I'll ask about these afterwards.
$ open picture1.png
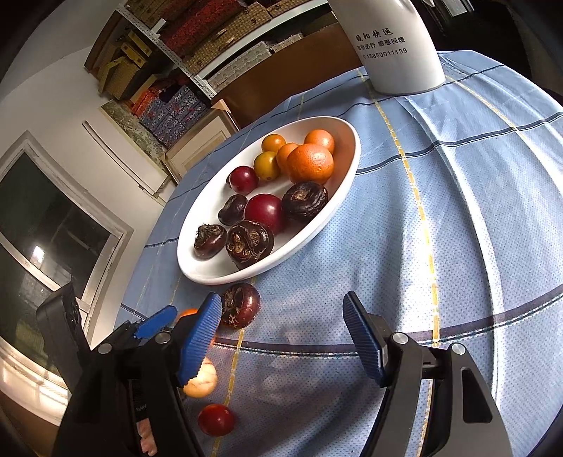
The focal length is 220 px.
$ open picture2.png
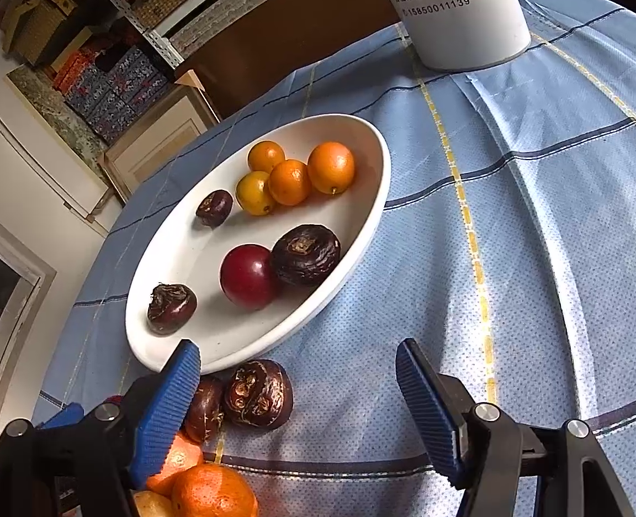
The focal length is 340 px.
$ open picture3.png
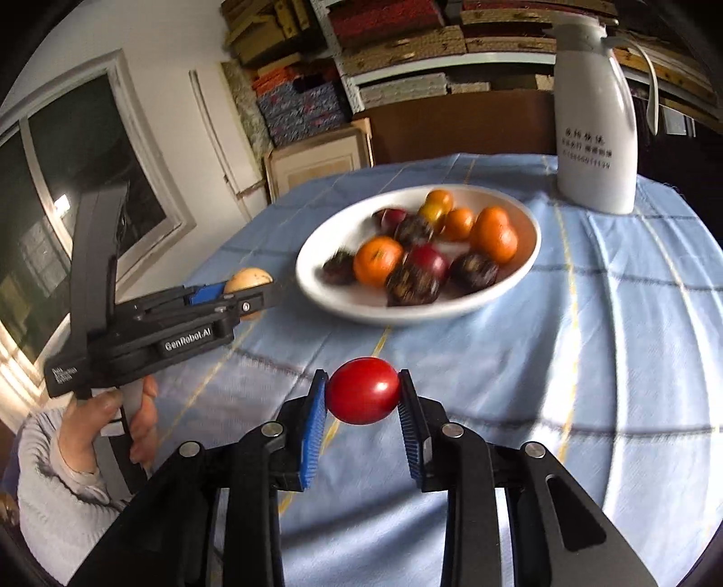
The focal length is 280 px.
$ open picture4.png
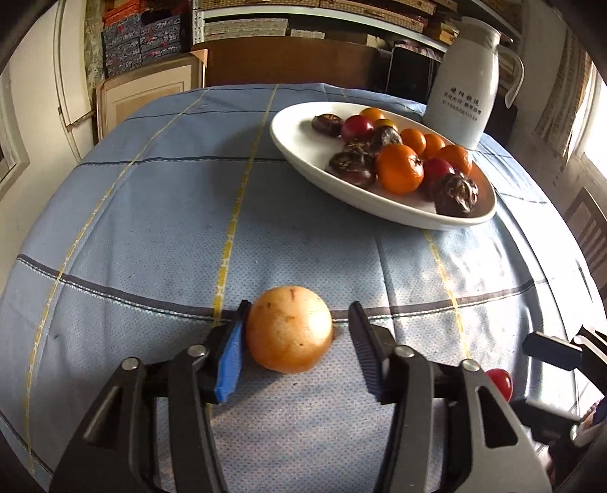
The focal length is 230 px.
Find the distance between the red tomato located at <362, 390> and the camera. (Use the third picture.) Somewhere near 4.1 inches.
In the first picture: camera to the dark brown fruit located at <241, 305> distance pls That's 6.5 inches.
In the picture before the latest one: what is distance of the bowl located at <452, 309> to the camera That's 7.2 inches.
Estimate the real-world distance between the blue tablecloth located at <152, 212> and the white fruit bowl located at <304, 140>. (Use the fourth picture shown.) Close to 6.9 inches.
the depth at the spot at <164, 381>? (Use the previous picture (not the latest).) Looks like 10.6 inches.
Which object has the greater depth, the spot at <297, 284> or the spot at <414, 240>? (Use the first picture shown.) My answer is the spot at <297, 284>.
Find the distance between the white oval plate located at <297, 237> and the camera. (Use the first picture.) Depth: 5.9 inches.
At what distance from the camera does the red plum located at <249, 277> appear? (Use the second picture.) 7.9 inches, roughly.
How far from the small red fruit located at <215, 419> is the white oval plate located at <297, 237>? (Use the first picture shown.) Somewhere around 6.0 inches.
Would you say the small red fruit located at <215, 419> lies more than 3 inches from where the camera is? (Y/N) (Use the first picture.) Y
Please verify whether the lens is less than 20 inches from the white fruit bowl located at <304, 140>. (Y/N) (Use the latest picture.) Y
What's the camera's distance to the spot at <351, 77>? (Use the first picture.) It's roughly 15.0 inches from the lens.
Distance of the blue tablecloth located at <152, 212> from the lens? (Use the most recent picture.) Approximately 6.7 inches.
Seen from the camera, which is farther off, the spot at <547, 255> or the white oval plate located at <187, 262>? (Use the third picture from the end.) The white oval plate located at <187, 262> is farther.
